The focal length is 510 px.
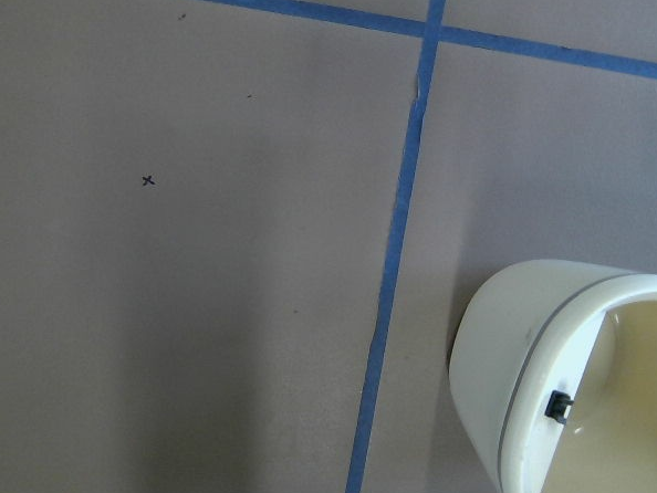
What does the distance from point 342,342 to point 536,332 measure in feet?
0.488

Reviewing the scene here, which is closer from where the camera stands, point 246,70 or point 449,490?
point 246,70

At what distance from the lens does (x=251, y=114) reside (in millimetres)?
330

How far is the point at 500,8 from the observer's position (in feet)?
1.075

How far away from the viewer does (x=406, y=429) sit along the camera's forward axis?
0.347m

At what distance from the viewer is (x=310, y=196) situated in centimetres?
33.4

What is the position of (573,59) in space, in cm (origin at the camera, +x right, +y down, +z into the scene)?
(16.0, -12.3, 33.0)

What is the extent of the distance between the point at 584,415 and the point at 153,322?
0.961ft

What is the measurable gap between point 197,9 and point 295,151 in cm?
10.9

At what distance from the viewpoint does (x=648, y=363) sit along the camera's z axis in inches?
12.48

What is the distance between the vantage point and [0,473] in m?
0.345

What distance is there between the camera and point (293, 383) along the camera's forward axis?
34.4cm

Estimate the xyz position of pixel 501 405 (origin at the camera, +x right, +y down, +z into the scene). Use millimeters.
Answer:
(77, 71, 227)

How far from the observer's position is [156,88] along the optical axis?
0.328 m

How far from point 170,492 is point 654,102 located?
0.415m

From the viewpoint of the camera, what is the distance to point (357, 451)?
0.348 metres

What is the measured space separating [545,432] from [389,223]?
0.161 metres

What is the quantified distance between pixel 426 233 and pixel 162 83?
0.644 ft

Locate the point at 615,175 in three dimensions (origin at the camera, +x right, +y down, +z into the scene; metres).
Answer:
(0.191, -0.048, 0.336)
